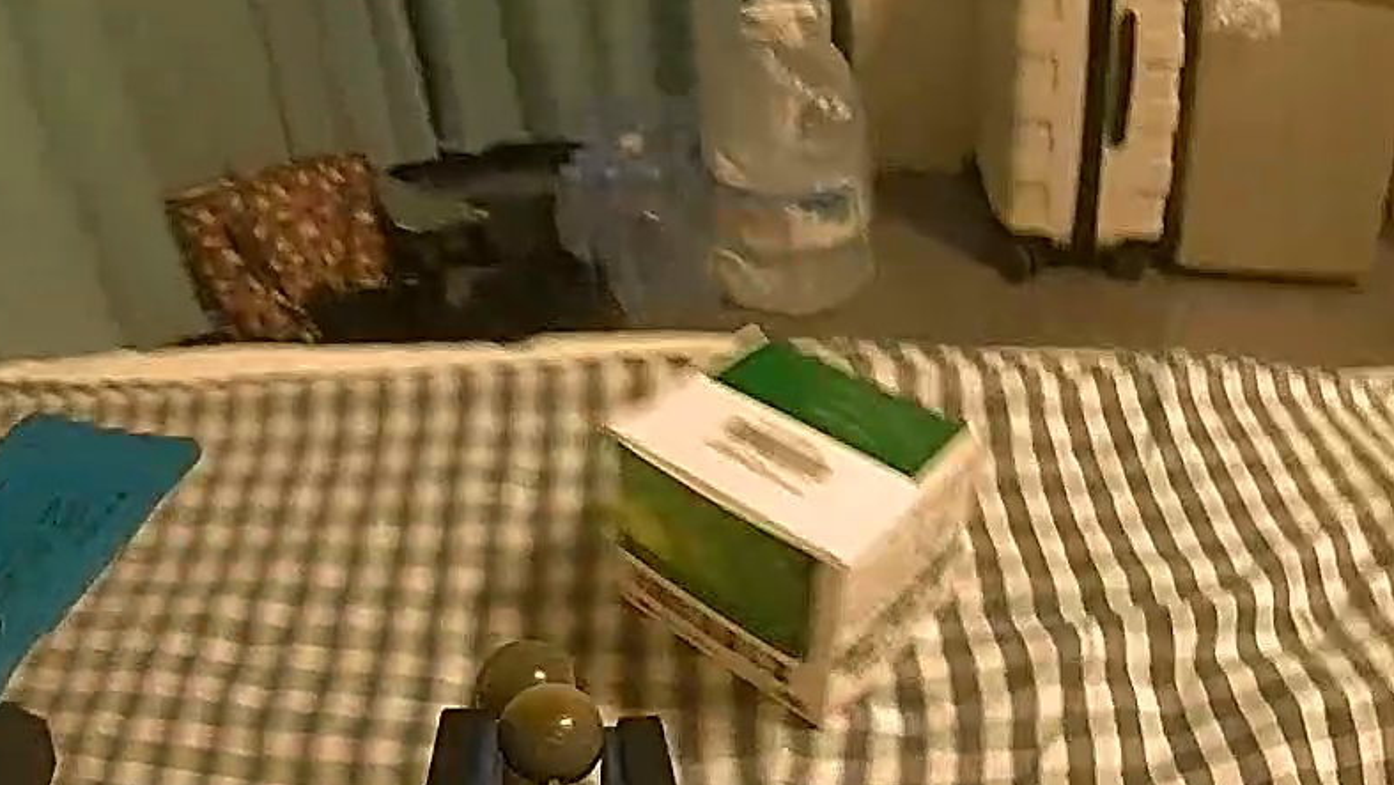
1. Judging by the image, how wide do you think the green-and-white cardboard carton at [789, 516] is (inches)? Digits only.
4.0
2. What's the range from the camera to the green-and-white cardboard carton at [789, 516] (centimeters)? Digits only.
29.0
